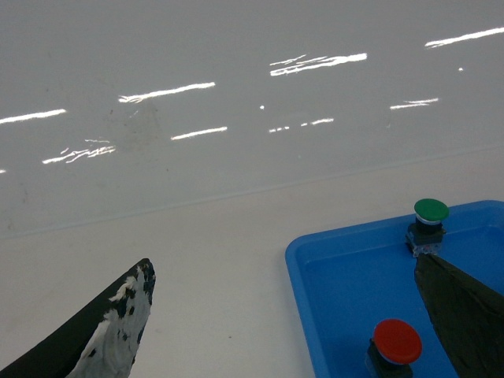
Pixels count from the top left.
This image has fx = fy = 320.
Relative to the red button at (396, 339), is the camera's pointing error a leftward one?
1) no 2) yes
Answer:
2) yes
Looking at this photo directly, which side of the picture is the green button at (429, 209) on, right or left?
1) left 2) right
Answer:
2) right
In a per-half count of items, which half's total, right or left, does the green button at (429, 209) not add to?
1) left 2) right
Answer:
1) left
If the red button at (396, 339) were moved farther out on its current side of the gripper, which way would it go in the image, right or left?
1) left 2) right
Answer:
2) right
